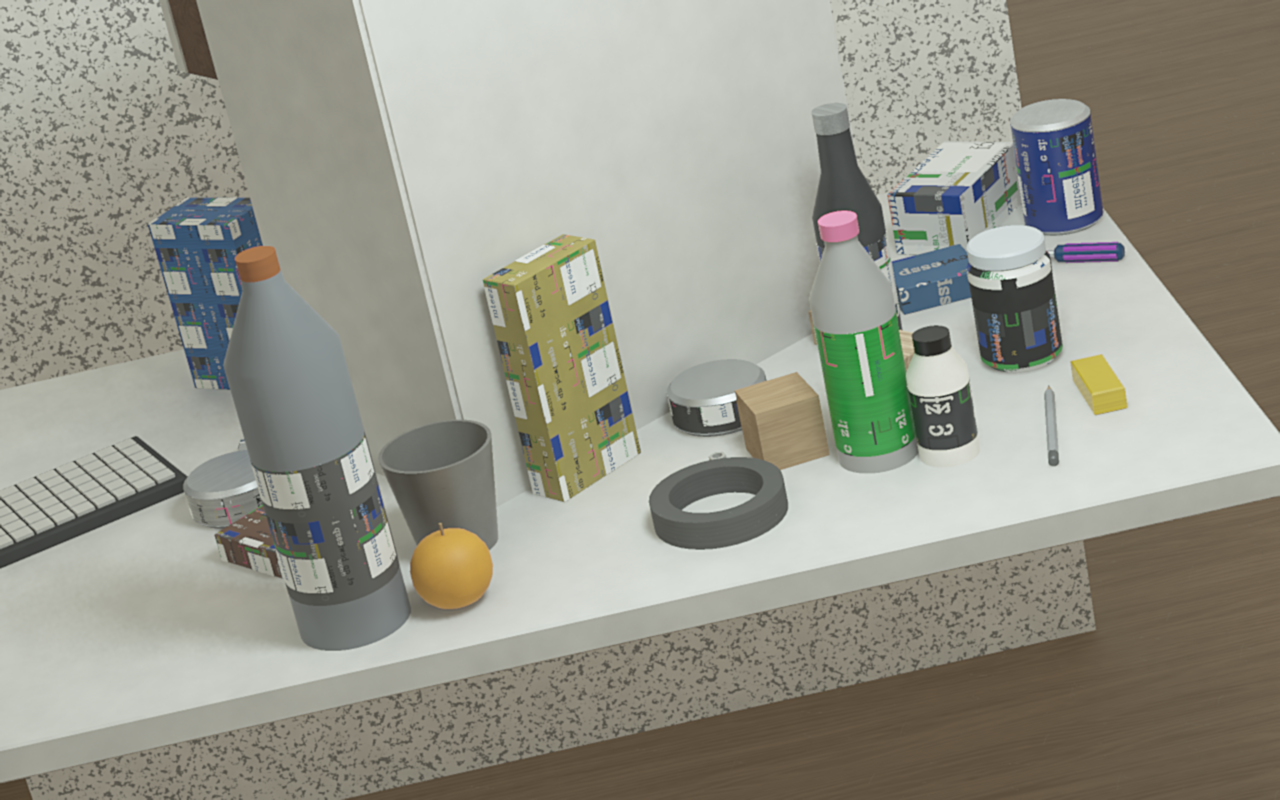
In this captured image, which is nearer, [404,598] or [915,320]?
[404,598]

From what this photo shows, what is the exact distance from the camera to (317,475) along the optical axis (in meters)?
1.983

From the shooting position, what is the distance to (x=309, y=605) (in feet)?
6.674

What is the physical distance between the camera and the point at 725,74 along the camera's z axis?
89.72 inches

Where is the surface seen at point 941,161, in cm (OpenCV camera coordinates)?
(28.7, -22.7, 256.0)

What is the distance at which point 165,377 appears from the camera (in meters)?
2.615

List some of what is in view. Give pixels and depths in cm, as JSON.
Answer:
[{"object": "block", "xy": [1099, 384], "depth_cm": 215.8}]

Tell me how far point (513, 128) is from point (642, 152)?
0.453 feet

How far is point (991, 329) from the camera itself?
7.351 feet

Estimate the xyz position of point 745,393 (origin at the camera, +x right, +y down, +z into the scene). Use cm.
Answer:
(8.6, -0.5, 219.0)

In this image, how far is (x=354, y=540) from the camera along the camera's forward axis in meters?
2.012

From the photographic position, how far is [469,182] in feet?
6.985

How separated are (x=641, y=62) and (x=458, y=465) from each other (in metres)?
0.380

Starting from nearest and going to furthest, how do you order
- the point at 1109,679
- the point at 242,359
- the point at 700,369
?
the point at 242,359, the point at 700,369, the point at 1109,679

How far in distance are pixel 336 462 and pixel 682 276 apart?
43.1cm

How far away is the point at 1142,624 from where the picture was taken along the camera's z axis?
124.81 inches

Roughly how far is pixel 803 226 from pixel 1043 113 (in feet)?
0.908

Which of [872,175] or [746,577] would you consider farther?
[872,175]
